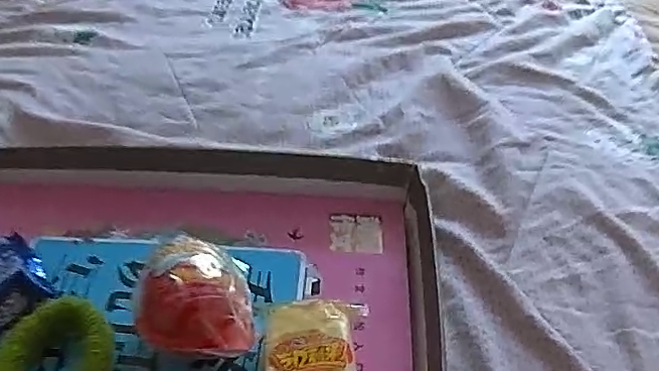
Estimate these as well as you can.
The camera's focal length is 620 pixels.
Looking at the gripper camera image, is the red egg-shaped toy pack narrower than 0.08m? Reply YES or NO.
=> YES
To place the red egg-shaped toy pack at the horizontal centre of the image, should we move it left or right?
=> right
